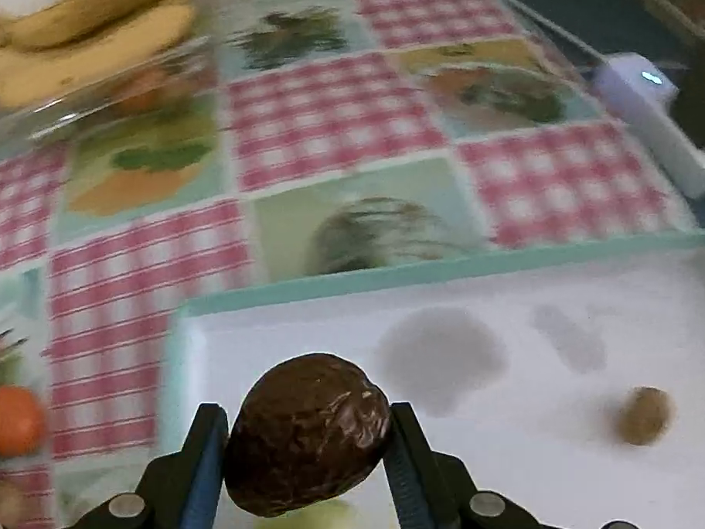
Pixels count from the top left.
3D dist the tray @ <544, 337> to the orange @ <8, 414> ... 25.6cm.
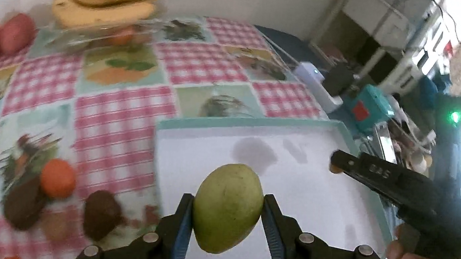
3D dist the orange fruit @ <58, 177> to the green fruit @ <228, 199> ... 14.2cm.
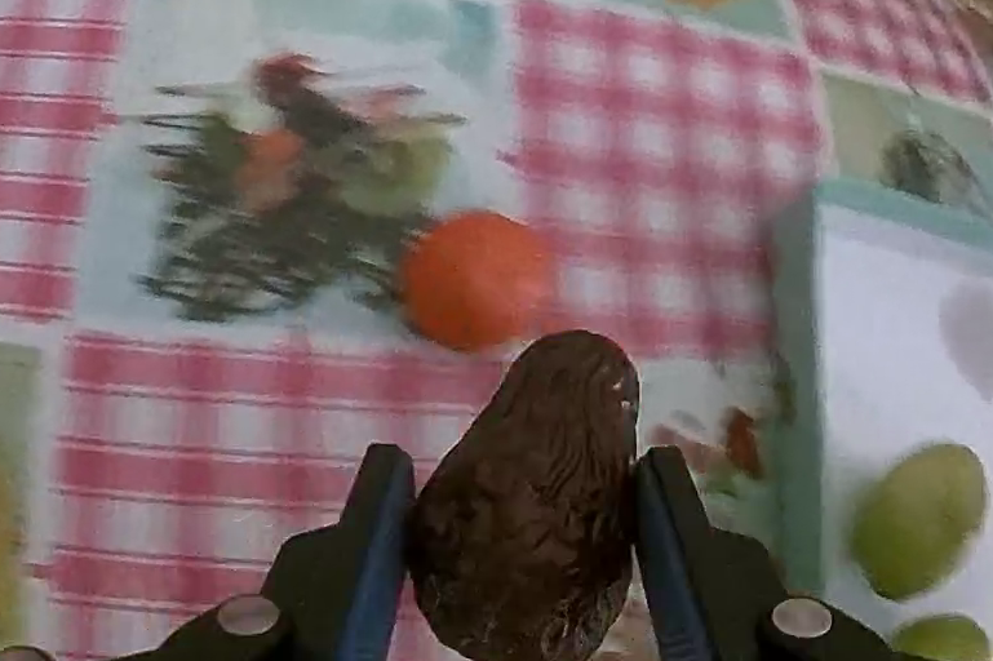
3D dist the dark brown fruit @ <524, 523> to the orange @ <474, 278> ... 9.6cm.
